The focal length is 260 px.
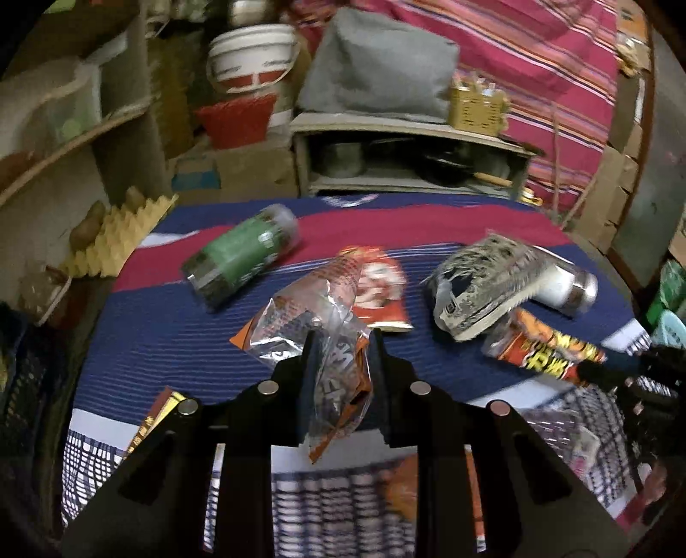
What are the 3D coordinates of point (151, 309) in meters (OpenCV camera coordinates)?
(-0.214, 0.040, 0.239)

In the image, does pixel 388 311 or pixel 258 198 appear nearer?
pixel 388 311

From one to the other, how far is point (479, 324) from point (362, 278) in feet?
0.390

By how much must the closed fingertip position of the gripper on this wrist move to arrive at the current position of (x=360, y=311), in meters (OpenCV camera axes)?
(0.015, -0.002, 0.096)

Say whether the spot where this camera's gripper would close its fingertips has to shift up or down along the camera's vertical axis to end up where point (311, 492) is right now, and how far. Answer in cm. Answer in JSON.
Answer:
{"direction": "down", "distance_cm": 10.9}

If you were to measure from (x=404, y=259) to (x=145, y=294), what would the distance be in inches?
12.36

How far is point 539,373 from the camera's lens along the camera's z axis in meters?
0.184

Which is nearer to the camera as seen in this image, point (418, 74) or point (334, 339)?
point (334, 339)

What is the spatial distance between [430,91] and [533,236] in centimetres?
54.8

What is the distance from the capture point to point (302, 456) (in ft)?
0.491

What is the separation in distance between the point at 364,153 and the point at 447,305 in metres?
0.746

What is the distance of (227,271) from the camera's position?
0.231 meters

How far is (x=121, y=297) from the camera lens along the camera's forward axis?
24.9cm

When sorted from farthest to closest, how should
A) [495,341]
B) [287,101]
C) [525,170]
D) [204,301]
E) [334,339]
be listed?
[287,101]
[525,170]
[204,301]
[495,341]
[334,339]

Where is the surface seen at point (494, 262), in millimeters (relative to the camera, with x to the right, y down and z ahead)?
(116, -8, 179)

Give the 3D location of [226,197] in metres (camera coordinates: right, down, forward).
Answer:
(-0.298, -0.194, 0.609)

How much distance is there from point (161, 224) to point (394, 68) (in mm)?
706

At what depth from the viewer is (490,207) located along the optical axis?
1.228 ft

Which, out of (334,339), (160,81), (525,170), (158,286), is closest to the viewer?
(334,339)

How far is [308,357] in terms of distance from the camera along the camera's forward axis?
95mm

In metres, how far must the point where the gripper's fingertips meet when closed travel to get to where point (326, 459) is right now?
0.094

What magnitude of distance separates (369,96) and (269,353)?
2.618 ft

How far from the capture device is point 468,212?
360mm

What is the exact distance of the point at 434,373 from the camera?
19.7cm

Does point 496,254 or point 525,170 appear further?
point 525,170

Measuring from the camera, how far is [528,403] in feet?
0.539

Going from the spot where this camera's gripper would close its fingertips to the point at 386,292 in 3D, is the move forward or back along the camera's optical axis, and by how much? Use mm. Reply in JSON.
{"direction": "forward", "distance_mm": 105}
